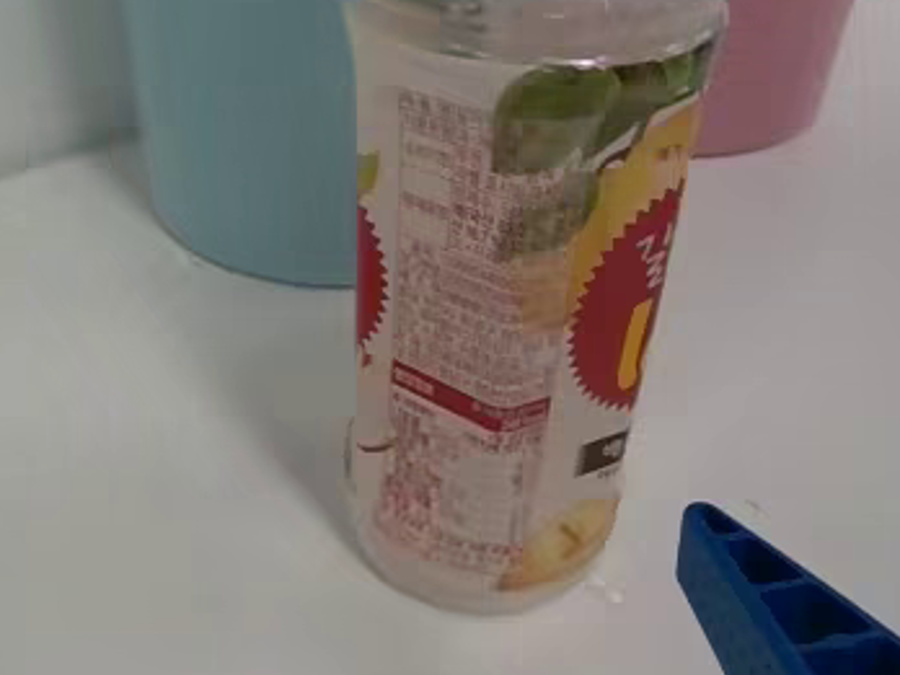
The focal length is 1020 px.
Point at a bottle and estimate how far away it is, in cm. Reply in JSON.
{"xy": [536, 11], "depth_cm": 15.9}
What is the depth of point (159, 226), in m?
0.377
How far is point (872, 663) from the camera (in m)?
0.113
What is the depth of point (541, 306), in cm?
18.7
